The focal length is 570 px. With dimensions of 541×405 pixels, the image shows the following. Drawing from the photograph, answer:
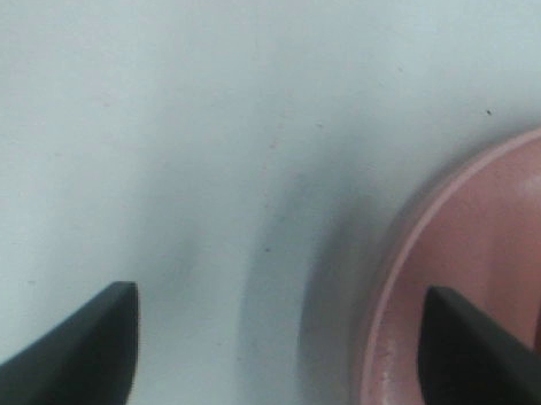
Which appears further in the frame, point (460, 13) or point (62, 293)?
point (460, 13)

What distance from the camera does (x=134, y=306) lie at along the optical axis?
4.50 inches

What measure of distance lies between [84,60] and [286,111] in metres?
0.065

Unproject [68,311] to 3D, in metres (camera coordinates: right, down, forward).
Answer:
(-0.061, 0.033, 0.179)

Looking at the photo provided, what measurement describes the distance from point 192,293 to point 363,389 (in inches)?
2.56

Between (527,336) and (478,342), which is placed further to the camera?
(527,336)

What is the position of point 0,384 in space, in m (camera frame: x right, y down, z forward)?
(-0.035, 0.024, 0.078)

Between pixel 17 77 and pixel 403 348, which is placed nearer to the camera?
pixel 17 77

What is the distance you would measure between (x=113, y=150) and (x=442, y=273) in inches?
4.65

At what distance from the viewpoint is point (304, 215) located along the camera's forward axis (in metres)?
0.195

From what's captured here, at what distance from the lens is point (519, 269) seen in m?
0.209

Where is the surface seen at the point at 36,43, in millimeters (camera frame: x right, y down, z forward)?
(-70, -48, 172)

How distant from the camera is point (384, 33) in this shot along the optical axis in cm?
20.0

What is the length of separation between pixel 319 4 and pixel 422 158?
0.065 metres

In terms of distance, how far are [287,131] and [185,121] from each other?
0.034 meters

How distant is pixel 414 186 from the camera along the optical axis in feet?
0.672

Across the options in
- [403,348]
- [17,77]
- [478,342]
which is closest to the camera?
[478,342]

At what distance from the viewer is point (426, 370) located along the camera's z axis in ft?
0.390

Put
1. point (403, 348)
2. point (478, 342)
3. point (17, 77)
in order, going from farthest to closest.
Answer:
point (403, 348) > point (17, 77) > point (478, 342)

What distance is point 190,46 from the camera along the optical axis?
0.183 meters

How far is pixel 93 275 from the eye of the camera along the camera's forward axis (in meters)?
0.180

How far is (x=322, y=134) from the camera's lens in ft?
0.642

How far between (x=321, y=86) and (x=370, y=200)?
0.142ft
